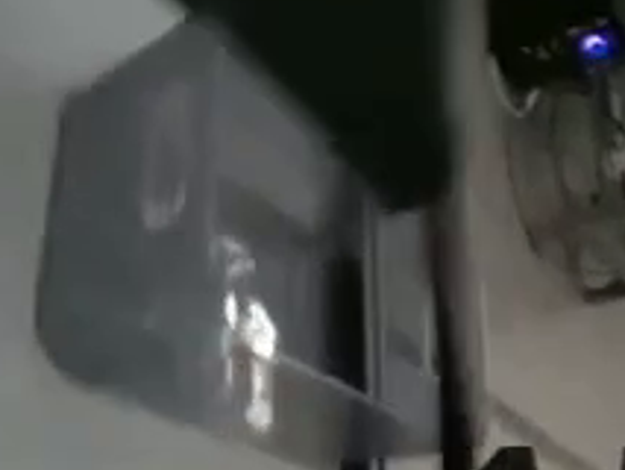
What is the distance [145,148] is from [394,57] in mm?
234

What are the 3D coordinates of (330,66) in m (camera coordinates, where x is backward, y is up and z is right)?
(-0.115, 0.019, 0.003)

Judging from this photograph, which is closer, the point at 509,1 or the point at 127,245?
the point at 127,245

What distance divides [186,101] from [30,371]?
0.104 metres

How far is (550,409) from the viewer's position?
2.938m

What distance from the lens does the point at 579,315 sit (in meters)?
3.393

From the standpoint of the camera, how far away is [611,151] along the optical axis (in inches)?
144.47

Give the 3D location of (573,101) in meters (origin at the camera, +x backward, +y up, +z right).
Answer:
(-3.764, 0.538, 1.048)

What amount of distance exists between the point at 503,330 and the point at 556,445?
1.442 ft

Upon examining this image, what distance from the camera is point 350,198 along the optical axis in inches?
20.52

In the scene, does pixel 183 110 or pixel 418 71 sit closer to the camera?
pixel 418 71

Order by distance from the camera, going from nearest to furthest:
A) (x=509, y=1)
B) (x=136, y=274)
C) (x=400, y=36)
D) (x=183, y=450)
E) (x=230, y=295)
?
(x=400, y=36) → (x=136, y=274) → (x=183, y=450) → (x=230, y=295) → (x=509, y=1)

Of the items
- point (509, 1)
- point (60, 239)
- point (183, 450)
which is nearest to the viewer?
point (60, 239)

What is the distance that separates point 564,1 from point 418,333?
3023 millimetres

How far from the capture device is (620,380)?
3.630 m

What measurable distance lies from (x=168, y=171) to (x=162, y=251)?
3.0 centimetres

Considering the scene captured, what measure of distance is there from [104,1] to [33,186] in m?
0.101

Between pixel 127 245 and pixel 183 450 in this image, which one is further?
pixel 183 450

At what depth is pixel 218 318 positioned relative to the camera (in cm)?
30.9

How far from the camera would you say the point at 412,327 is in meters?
0.478

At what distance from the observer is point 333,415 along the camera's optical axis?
14.66 inches

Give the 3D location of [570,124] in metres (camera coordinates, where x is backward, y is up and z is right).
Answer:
(-3.729, 0.440, 1.028)

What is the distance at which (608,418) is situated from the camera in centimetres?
337.4
